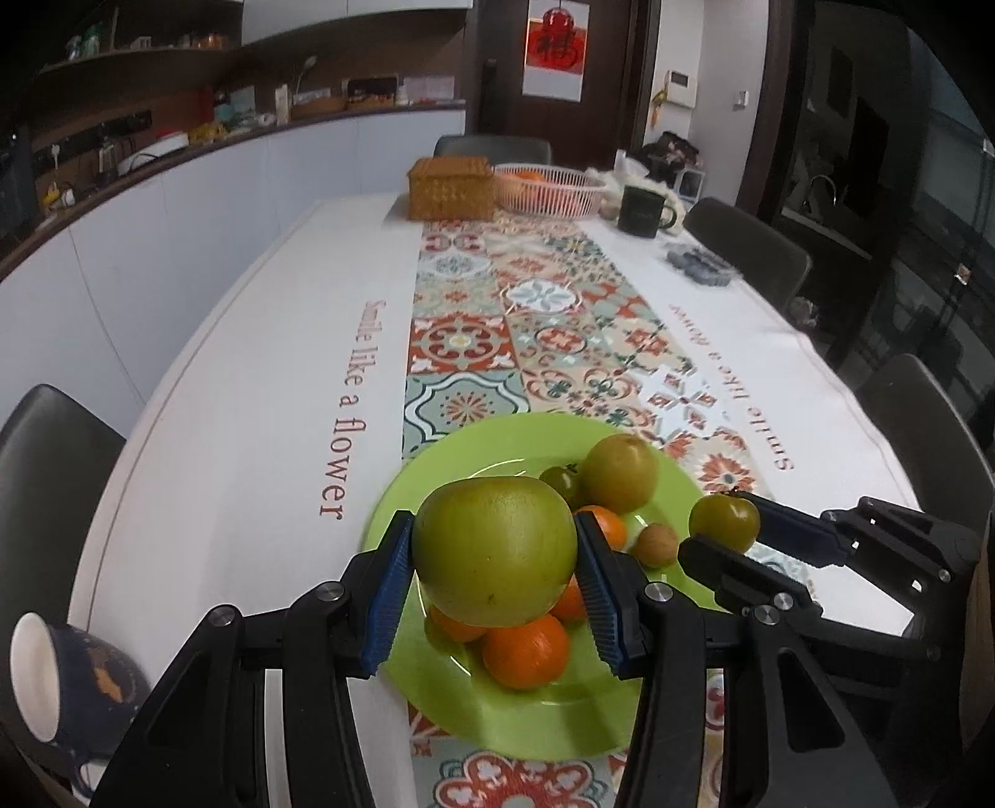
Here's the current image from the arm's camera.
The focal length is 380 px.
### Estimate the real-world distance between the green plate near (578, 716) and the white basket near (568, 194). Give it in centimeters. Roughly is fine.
77 cm.

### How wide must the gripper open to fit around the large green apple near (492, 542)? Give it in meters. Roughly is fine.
0.04 m.

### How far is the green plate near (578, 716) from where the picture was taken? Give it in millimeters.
141 mm.

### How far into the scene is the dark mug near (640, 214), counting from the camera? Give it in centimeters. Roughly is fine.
62 cm.

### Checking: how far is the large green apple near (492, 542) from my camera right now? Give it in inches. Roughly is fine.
4 in.

